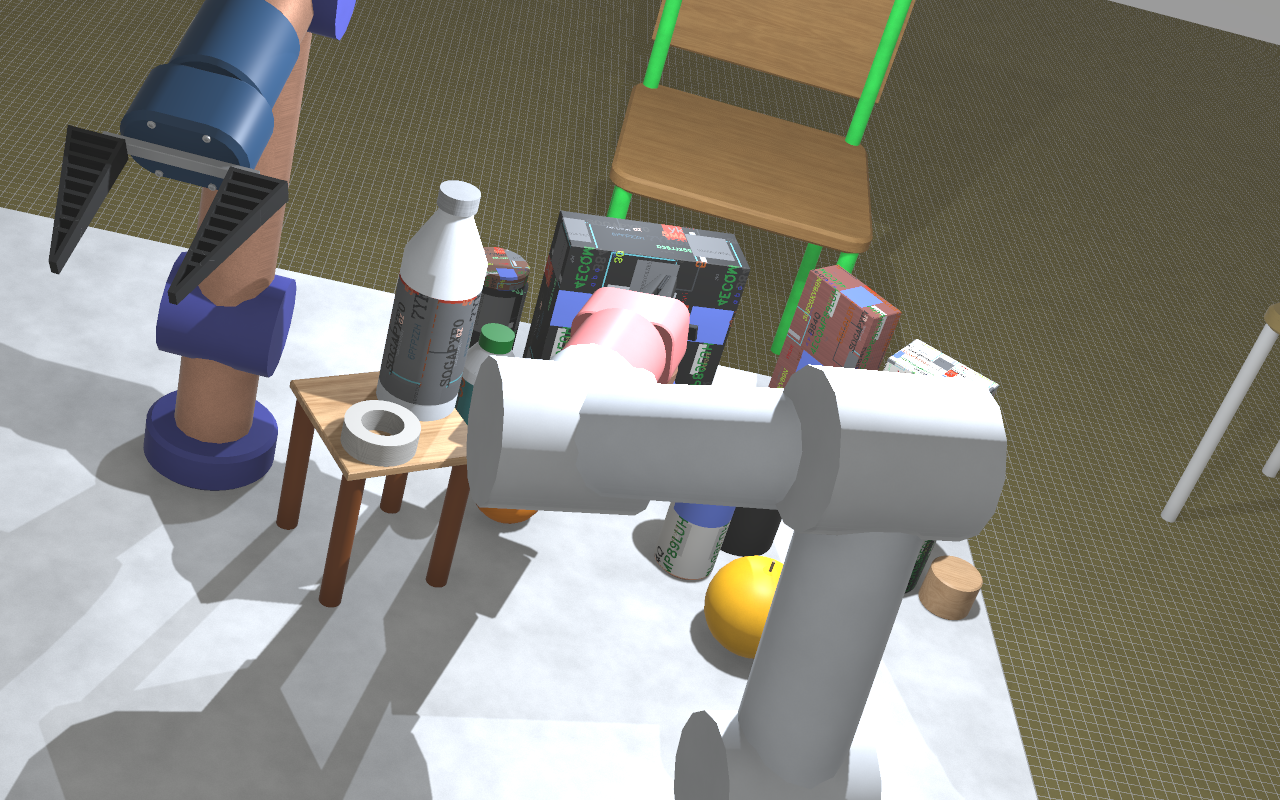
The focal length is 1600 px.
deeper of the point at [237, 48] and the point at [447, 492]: The point at [447, 492]
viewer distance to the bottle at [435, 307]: 3.8 ft
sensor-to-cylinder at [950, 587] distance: 4.6 ft
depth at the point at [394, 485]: 4.3 ft
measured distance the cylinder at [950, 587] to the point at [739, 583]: 0.8 ft
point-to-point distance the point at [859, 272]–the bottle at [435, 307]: 8.0 ft
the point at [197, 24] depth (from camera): 3.3 ft
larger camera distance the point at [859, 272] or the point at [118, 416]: The point at [859, 272]
